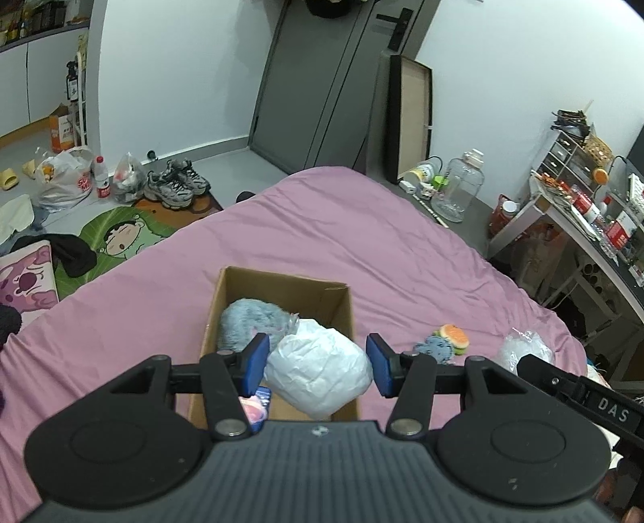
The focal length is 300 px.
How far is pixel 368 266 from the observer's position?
519 mm

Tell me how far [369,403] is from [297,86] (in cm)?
143.9

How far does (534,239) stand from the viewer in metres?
0.831

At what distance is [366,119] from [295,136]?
42.3 centimetres

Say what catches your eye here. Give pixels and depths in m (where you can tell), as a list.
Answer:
- cardboard box (342, 305): 0.356 m
- blue-grey fluffy toy (252, 322): 0.307 m
- cartoon mat (120, 237): 0.929 m
- large clear jar (459, 185)
- pink bed sheet (362, 250): 0.542 m
- cluttered desk (583, 213)

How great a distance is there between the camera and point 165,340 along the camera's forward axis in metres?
0.328

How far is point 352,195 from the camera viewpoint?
0.662 m

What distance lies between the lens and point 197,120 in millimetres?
1257

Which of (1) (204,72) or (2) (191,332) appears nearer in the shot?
(2) (191,332)

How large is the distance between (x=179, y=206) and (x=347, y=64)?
3.094 ft

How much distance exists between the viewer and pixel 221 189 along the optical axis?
4.313 feet

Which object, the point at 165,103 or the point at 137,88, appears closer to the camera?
the point at 137,88

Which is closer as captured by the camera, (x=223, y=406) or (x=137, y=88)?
(x=223, y=406)

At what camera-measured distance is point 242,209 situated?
53.7 cm

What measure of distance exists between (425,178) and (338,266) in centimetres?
56.6

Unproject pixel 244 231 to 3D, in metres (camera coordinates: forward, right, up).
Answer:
(0.498, -0.127, 0.062)

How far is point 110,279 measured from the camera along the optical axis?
35.6 cm

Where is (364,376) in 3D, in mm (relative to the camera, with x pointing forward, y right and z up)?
(125, 20, -48)
